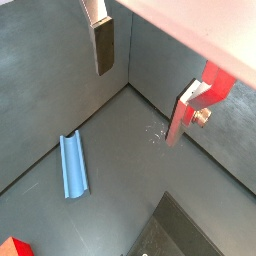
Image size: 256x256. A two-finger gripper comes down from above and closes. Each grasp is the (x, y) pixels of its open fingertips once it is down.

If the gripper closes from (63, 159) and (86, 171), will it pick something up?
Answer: No

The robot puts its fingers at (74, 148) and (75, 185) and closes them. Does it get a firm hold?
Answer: No

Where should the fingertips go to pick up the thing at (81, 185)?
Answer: [[59, 172], [90, 160]]

